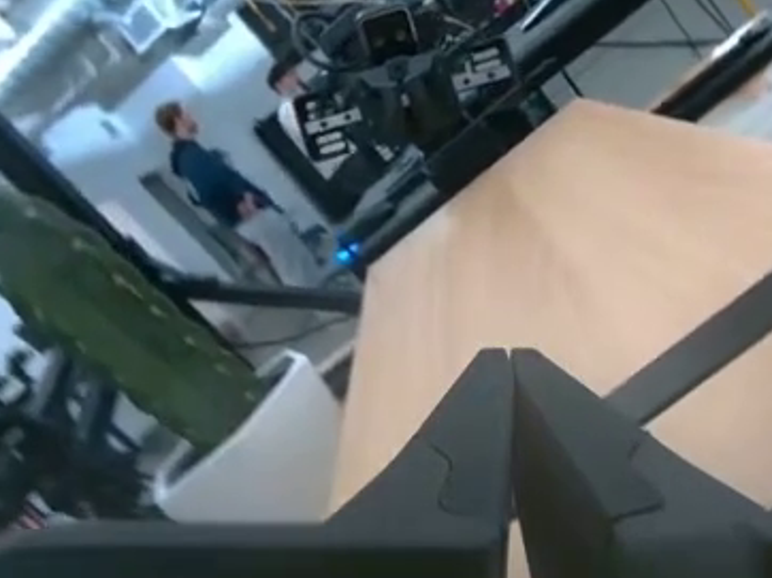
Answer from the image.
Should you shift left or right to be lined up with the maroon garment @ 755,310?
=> I can't answer that: there isn't a maroon garment in the photo.
Find the plant and give the pixel.
=> 94,299
